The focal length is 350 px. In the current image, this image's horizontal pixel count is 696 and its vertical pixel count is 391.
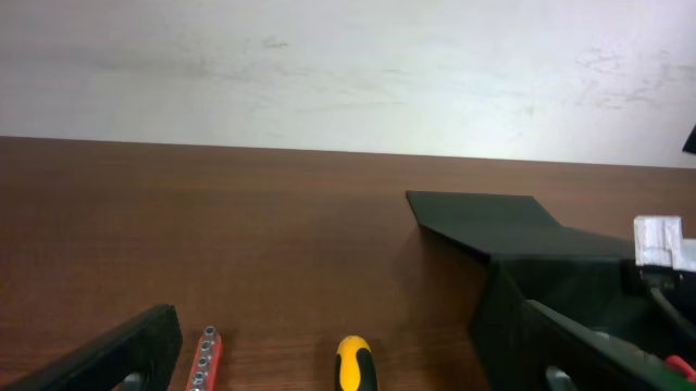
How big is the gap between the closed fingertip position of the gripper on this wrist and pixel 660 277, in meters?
0.220

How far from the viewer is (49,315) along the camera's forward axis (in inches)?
11.22

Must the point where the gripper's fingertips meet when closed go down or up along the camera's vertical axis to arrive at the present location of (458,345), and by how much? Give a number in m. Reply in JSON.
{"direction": "down", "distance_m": 0.093}

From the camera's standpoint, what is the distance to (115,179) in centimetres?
47.8

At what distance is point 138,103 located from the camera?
0.558m

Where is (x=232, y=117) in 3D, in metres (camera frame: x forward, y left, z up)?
(0.588, 0.196, 0.132)

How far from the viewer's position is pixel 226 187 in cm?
49.1

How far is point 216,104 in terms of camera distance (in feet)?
1.882

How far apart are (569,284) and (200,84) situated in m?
0.554

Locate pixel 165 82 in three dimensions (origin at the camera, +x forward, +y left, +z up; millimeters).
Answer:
(547, 287, 179)

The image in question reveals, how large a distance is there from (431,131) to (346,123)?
156 millimetres

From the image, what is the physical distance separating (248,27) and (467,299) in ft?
1.559

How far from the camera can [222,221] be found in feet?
1.381

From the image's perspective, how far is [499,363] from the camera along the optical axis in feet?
0.850

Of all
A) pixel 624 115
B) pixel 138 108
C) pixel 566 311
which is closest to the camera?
pixel 566 311

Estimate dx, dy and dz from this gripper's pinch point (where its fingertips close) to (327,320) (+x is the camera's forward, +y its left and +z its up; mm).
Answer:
(214, 18, -75)

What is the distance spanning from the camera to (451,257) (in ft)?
1.322

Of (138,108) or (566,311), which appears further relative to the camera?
(138,108)

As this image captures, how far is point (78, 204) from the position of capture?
0.420 m

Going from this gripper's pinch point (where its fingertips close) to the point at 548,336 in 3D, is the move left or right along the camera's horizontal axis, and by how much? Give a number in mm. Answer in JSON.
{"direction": "right", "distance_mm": 46}

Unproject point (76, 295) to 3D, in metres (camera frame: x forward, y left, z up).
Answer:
(0.305, 0.238, -0.087)

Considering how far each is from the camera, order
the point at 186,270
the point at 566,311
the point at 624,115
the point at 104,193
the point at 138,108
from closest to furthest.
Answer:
the point at 566,311 → the point at 186,270 → the point at 104,193 → the point at 138,108 → the point at 624,115

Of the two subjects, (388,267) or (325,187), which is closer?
(388,267)

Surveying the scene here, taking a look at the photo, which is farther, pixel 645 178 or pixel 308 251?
pixel 645 178

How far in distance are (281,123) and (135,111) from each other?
231 mm

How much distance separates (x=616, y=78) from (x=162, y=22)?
759mm

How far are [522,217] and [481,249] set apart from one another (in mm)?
236
